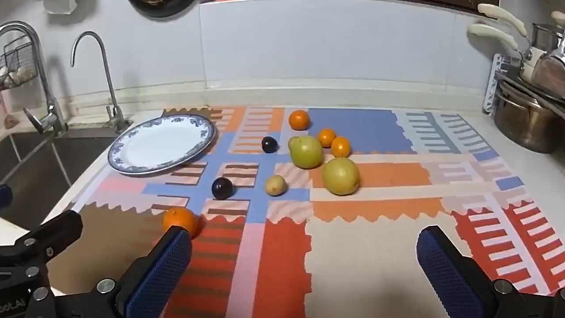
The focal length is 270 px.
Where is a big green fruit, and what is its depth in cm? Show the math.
Pixel: (306, 151)
Edge pixels: (302, 136), (310, 168)
Size in the image = sqrt((310 - 302)^2 + (168 - 136)^2) = 33 px
True size ≈ 5.0 cm
Distance from the camera = focal length * true size / size in the image = 270 * 5.0 / 33 = 40.9 cm
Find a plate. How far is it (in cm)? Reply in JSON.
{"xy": [156, 146], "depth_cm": 46.2}
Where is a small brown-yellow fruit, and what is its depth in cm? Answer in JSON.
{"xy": [274, 186], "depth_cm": 35.1}
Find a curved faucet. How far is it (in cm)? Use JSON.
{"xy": [117, 119], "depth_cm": 54.1}
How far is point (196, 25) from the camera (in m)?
0.539
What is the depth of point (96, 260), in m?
0.239
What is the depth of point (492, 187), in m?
0.359
